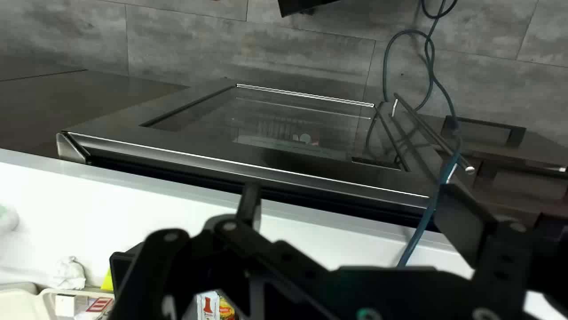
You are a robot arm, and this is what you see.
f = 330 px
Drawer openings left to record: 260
Query: Compute the depth of pixel column 347, row 229 in camera coordinates. A rough figure will do.
Result: 41cm
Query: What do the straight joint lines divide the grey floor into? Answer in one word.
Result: Tiles
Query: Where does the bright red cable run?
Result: The cable is blue-green, not red.
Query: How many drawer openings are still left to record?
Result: There are 260 drawer openings left to record.
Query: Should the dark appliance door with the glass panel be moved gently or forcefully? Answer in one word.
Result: Gently
Query: The dim floor at column 178, row 40 is how far from the camera? A rough figure will do.
Result: 123cm
